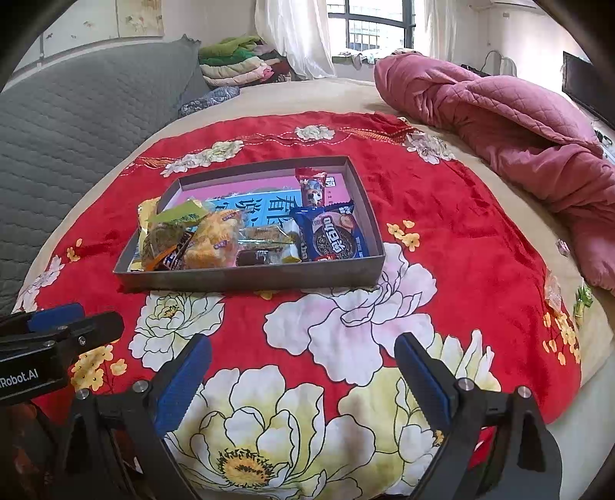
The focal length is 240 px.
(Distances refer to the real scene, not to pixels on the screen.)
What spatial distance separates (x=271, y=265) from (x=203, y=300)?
0.08 m

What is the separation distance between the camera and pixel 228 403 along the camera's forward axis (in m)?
0.15

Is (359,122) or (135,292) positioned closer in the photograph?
(135,292)

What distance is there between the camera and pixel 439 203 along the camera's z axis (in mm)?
301

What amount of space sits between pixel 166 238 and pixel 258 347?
0.16 m

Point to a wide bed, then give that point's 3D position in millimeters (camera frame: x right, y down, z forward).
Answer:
[481, 185], at (328, -156, 328)

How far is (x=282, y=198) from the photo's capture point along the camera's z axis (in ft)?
1.07

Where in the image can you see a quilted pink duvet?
[500,127]

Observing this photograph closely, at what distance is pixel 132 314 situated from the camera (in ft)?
0.69

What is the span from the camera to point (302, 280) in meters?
0.22

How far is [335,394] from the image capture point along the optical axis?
15.3cm

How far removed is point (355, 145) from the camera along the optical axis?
1.420 feet

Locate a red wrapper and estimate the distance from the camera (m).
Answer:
[311,189], 0.254 m

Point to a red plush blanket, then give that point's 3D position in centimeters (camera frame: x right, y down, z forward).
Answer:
(442, 215), at (19.7, -7.6, 29.1)

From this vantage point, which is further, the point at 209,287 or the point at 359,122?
the point at 359,122

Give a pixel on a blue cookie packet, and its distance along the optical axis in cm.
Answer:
[334, 235], 21.6 cm

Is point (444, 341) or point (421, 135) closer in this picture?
point (444, 341)

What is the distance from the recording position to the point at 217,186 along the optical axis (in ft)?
1.22

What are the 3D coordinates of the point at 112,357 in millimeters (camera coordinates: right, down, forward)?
(-199, 91, 170)

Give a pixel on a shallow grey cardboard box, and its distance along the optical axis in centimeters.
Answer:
[250, 275], 21.0 centimeters

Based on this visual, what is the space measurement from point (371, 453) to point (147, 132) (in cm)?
126.6

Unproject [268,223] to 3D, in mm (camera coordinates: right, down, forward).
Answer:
(-46, -58, 291)

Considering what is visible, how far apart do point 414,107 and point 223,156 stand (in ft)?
2.00
